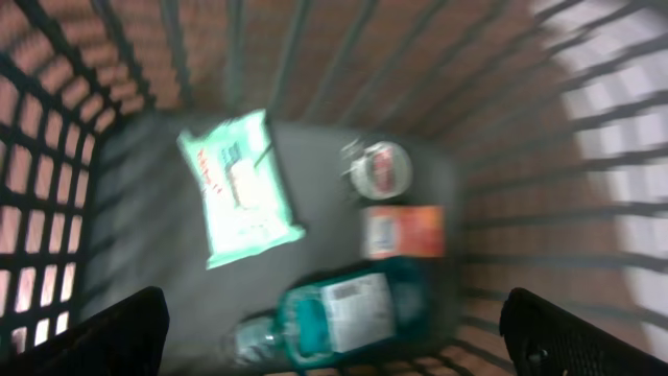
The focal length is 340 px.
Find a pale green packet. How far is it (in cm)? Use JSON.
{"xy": [231, 160], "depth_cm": 32.8}
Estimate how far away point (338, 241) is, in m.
0.35
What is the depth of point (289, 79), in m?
0.27
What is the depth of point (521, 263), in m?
0.30
